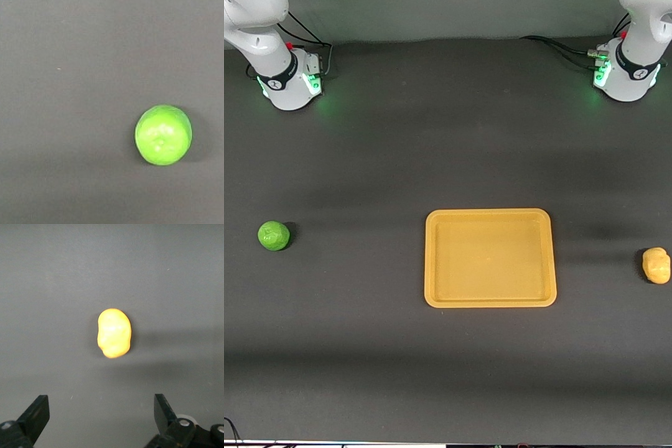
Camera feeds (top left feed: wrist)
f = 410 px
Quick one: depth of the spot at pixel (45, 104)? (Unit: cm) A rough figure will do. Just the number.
61

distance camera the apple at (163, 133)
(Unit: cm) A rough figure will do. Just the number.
52

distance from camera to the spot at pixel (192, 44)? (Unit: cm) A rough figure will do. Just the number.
55

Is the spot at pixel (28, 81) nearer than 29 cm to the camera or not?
no

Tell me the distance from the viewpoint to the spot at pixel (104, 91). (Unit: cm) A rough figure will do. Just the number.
59

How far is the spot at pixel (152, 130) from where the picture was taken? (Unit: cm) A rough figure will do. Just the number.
53

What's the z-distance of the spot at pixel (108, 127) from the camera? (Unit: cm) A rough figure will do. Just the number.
60

